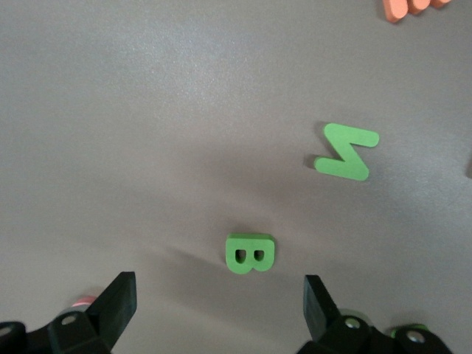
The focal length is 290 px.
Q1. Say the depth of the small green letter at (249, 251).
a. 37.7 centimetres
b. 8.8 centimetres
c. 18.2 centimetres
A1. c. 18.2 centimetres

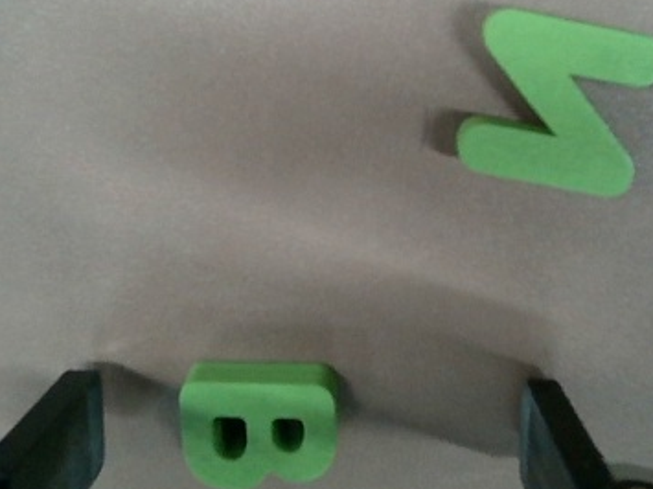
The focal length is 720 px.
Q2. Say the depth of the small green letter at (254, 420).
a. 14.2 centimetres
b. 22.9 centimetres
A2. a. 14.2 centimetres

